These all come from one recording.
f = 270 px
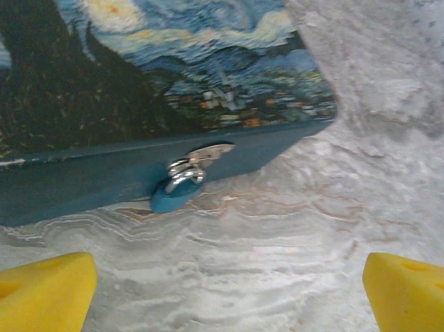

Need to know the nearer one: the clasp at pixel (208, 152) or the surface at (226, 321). clasp at pixel (208, 152)
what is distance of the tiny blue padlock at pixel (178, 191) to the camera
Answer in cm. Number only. 13.9
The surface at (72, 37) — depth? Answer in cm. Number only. 9.1
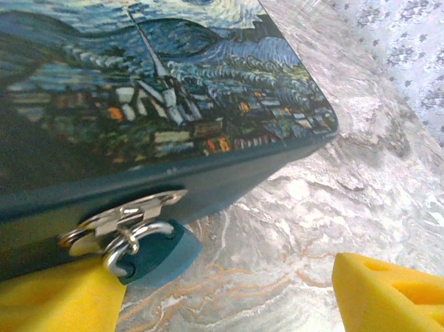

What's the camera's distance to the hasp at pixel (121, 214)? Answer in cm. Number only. 6.3
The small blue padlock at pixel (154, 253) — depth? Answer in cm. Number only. 8.5
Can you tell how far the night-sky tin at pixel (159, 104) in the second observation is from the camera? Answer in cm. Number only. 6.5
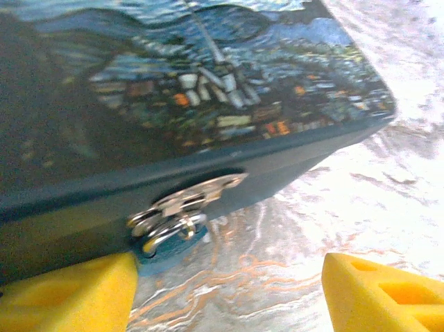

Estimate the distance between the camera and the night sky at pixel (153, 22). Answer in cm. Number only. 6.8
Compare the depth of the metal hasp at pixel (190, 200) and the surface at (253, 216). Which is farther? surface at (253, 216)
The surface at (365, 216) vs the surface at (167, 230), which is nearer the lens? surface at (167, 230)
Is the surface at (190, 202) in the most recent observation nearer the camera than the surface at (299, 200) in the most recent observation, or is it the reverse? surface at (190, 202) in the most recent observation
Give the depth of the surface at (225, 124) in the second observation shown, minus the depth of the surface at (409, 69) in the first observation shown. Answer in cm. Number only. -37.1
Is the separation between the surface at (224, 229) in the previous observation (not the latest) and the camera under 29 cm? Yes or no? Yes.
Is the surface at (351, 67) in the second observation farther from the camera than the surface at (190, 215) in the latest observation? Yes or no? Yes.
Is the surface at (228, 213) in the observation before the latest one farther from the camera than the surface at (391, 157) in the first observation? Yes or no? No.
